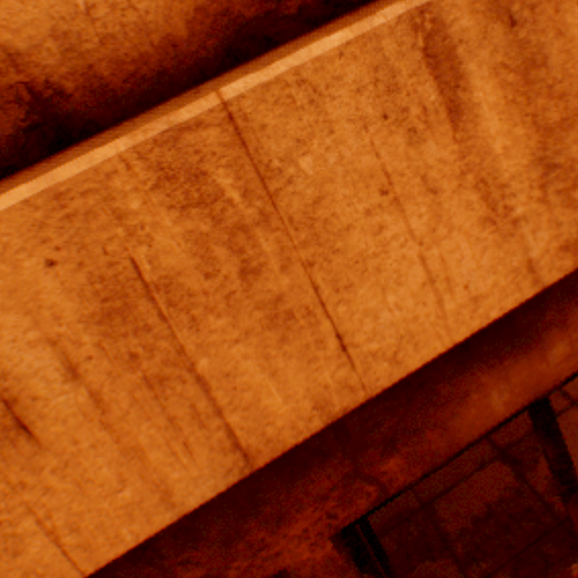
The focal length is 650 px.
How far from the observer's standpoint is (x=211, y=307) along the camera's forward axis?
1.18m

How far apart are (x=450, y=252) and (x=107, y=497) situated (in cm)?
75

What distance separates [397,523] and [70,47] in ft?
11.9

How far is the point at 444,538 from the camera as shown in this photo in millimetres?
3888

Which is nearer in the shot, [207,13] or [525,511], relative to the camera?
[207,13]

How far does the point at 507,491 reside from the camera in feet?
12.8

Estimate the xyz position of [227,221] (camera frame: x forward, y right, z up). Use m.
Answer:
(1.12, -0.10, 0.12)

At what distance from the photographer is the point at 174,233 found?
110cm

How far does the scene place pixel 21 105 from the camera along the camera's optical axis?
108cm

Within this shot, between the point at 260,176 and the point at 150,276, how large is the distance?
0.24 metres

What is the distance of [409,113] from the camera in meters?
1.12

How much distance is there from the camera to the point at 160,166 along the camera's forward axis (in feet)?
3.43

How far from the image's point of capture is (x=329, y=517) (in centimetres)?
163

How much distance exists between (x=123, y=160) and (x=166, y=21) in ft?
0.85

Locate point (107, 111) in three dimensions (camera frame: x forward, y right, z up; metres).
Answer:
(1.11, -0.31, 0.31)

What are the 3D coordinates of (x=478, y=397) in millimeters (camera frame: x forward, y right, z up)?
(1614, 458, -243)

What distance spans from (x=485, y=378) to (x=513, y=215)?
48 centimetres

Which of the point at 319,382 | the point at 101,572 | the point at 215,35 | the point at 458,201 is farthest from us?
the point at 101,572

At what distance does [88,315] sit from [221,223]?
0.26m

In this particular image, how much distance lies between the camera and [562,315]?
62.4 inches

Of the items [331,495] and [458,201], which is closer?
[458,201]

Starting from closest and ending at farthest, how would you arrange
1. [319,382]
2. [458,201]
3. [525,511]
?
1. [458,201]
2. [319,382]
3. [525,511]

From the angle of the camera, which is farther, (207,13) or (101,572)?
(101,572)
